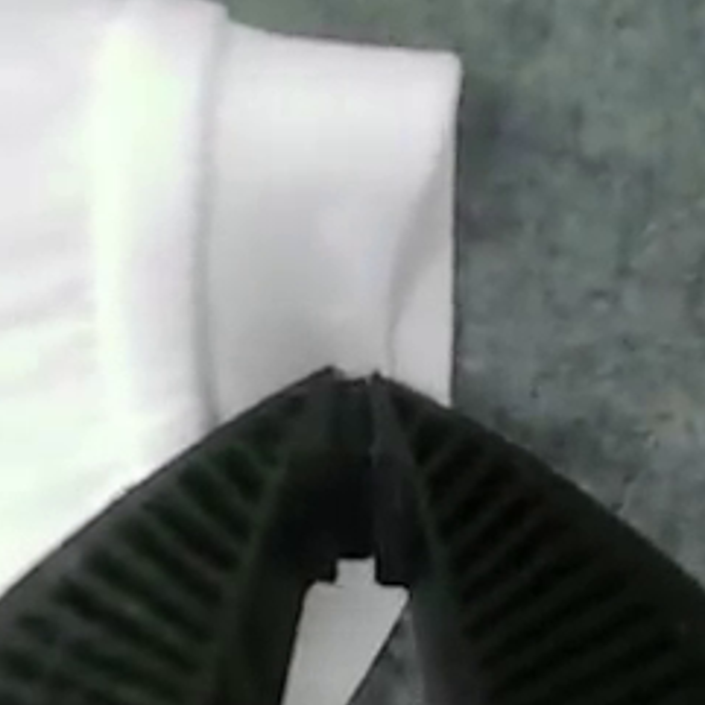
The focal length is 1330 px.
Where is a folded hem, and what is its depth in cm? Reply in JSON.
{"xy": [285, 171], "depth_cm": 11.0}
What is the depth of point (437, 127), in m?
0.108
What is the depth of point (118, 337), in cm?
11.4
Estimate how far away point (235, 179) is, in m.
0.110
